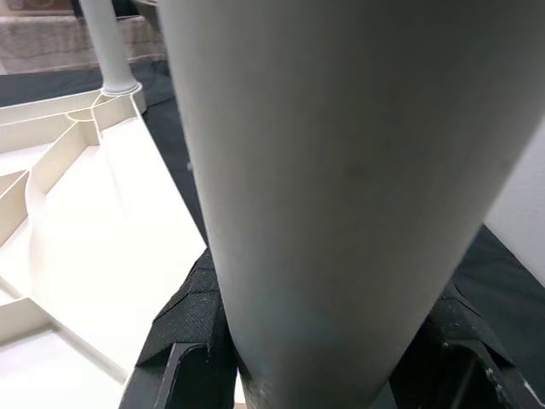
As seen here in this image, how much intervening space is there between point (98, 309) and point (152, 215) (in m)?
0.084

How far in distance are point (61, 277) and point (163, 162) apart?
13.9cm

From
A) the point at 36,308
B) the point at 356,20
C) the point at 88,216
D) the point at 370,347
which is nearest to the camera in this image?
the point at 356,20

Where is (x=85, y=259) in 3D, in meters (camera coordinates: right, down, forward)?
(-0.152, 0.045, 0.267)

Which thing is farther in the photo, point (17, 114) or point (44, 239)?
point (17, 114)

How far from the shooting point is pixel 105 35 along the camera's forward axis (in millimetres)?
398

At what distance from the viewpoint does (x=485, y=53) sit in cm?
3.2

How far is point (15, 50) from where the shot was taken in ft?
2.649

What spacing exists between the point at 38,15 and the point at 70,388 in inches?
36.28

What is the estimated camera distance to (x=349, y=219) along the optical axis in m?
0.042

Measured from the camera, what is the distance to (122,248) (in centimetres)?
26.9

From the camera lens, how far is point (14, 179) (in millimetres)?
328

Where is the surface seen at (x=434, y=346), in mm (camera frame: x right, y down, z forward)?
(28, 25, 60)

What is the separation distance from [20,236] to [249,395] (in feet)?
0.988

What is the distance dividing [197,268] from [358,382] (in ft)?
0.129

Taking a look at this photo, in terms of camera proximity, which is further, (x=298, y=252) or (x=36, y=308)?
(x=36, y=308)

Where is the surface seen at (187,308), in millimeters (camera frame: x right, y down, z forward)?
(-17, 20, 65)

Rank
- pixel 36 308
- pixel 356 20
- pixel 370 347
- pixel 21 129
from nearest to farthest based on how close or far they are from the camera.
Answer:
pixel 356 20 < pixel 370 347 < pixel 36 308 < pixel 21 129

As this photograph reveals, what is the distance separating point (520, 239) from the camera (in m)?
0.293

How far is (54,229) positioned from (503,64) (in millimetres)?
338

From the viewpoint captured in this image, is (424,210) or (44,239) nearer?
(424,210)

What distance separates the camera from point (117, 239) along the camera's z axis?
0.912 feet

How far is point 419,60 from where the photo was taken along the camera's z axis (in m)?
0.032
